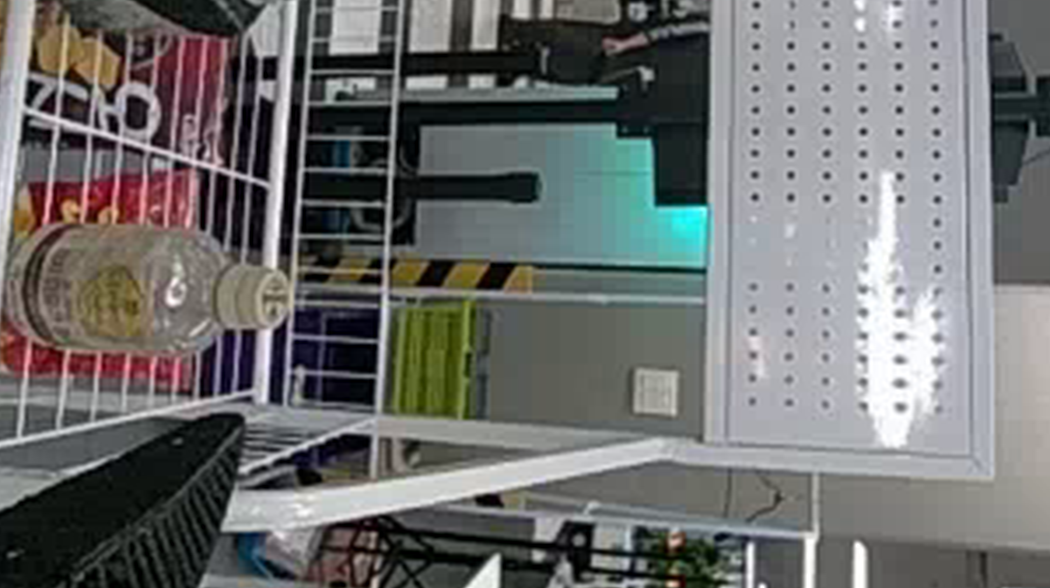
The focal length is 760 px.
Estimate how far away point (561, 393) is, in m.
2.188
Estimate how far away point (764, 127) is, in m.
0.548
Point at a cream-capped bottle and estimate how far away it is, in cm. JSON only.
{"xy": [131, 288], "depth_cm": 34.2}
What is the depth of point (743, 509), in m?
2.022
